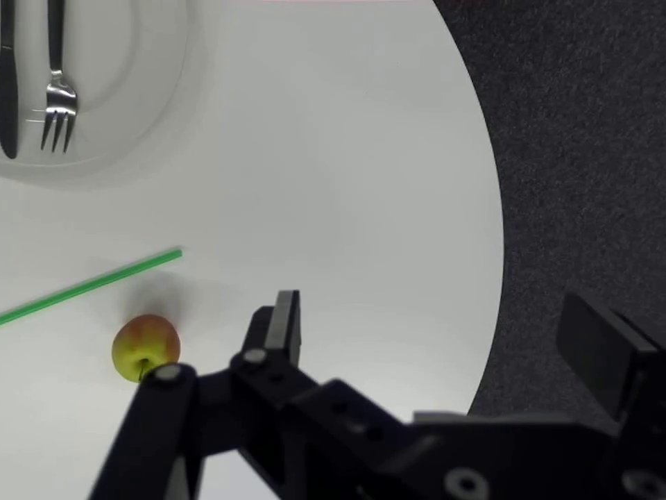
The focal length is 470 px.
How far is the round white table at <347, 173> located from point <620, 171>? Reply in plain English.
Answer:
Estimated: 1207 mm.
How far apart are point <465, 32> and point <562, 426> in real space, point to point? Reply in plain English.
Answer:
Straight line: 1230 mm.
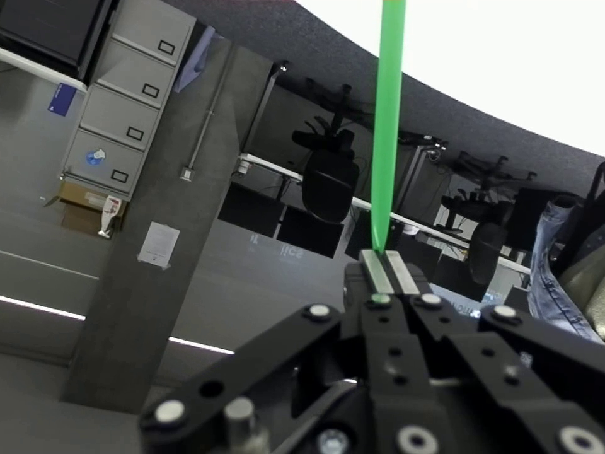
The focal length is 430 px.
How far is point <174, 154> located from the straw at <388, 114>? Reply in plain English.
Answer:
Estimated: 3074 mm.
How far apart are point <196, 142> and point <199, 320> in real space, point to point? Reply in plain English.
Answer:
Straight line: 1683 mm.
